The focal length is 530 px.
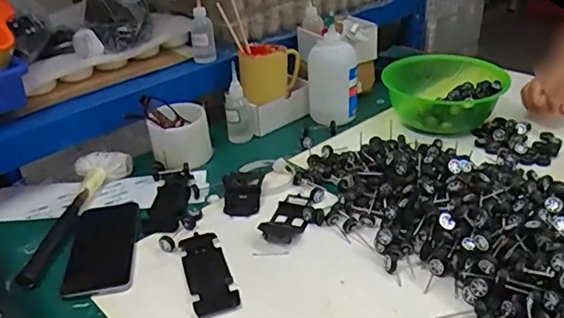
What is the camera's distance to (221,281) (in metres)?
0.57

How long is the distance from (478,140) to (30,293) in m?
0.64

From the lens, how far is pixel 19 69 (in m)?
0.70

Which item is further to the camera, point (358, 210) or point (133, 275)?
point (358, 210)

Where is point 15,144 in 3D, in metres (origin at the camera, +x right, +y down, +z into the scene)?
(-0.363, -0.019, 0.722)

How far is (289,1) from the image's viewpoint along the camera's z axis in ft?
3.24

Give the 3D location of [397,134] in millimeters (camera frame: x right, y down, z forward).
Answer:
(179, -37, 823)

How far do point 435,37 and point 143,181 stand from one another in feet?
2.81

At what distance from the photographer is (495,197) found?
0.59 m

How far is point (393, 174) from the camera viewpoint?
69.5cm

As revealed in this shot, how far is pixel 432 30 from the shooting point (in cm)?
129.8

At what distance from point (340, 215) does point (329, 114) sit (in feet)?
0.88

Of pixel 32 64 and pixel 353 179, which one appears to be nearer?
pixel 353 179

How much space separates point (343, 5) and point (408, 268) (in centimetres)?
68.2

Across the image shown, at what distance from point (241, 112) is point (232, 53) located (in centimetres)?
11.9

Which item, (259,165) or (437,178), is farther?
(259,165)

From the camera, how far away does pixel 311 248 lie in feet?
2.05

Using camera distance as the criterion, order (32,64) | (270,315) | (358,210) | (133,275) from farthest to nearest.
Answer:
1. (32,64)
2. (358,210)
3. (133,275)
4. (270,315)

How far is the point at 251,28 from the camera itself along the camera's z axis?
95.9 cm

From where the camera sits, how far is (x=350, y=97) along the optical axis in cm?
87.1

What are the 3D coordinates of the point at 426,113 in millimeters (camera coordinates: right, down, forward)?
(219, -69, 807)

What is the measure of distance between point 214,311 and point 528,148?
512 millimetres

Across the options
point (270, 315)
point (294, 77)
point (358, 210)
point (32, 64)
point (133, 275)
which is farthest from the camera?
point (294, 77)
